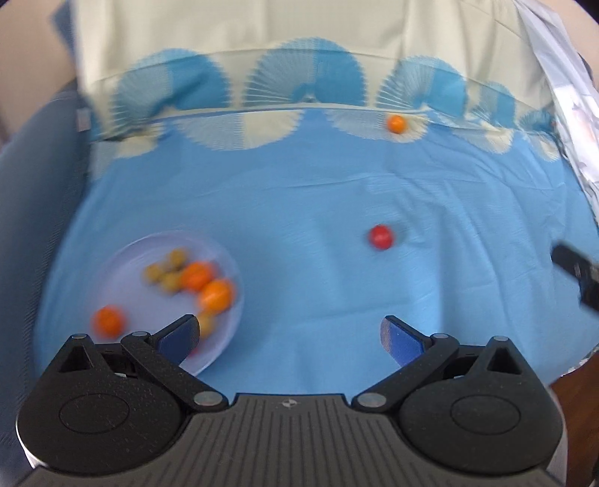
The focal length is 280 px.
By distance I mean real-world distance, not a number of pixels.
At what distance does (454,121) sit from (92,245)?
0.785 m

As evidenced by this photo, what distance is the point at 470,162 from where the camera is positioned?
47.2 centimetres

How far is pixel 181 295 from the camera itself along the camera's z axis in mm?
304

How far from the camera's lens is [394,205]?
395mm

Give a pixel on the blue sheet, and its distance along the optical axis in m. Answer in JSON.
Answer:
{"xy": [307, 210], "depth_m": 0.387}

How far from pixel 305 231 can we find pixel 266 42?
1.270 ft

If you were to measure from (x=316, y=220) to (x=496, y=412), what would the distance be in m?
0.342

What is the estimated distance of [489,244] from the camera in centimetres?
35.6

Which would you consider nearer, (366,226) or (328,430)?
(328,430)

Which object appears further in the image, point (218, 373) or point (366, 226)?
point (366, 226)

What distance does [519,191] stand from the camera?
431 millimetres

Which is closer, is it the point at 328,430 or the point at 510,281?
the point at 328,430

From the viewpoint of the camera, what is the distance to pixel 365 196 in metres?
0.403

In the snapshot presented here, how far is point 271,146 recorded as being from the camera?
0.470 meters

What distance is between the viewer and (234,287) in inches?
11.44

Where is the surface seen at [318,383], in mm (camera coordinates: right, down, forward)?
(26, 134, 258)

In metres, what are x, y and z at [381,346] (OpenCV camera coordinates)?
(0.096, 0.104, 0.279)

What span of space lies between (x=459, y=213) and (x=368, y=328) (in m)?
0.255
